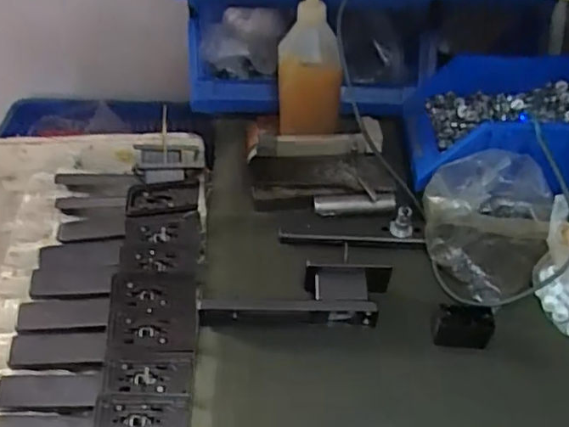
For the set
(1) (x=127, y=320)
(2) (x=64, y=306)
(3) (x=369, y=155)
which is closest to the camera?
(1) (x=127, y=320)

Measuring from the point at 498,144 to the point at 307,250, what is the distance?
9.37 inches

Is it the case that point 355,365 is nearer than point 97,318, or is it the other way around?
point 355,365

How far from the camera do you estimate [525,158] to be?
0.599 metres

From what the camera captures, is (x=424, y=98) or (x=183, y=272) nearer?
(x=183, y=272)

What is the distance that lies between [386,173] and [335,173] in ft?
0.200

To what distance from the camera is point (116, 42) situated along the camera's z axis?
0.938 meters

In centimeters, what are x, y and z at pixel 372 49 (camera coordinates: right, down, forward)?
(12.6, -22.6, 85.1)

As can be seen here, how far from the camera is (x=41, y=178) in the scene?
2.678ft

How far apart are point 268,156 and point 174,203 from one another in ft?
0.412

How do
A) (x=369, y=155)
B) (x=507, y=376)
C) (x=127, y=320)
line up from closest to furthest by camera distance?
(x=507, y=376) < (x=127, y=320) < (x=369, y=155)

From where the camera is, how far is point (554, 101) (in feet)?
2.406

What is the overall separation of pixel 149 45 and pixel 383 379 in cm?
63.7

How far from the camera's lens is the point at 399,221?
2.049 ft

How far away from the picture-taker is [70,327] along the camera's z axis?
600mm

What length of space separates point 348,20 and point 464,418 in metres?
0.510

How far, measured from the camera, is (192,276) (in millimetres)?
615

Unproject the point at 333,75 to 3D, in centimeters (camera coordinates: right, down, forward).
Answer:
(5.6, -14.9, 66.6)

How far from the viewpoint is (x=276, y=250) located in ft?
2.070

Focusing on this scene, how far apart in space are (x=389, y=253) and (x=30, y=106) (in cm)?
97.9

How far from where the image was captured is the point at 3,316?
640mm

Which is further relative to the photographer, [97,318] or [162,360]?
[97,318]

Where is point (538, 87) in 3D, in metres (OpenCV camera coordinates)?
(0.322, -0.156, 0.744)
